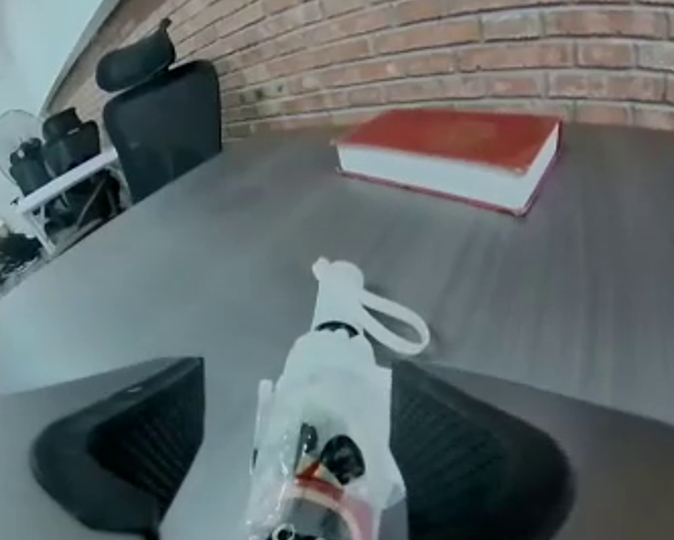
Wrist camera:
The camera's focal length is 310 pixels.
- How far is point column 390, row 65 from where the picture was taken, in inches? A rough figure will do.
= 25
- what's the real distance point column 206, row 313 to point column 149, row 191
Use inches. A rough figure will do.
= 37
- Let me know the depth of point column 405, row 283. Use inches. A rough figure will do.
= 11
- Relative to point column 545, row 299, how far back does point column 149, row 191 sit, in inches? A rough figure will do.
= 30
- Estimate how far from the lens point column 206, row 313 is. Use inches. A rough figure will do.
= 12
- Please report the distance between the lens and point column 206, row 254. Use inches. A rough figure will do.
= 15
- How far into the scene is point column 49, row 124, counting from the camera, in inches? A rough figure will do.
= 58
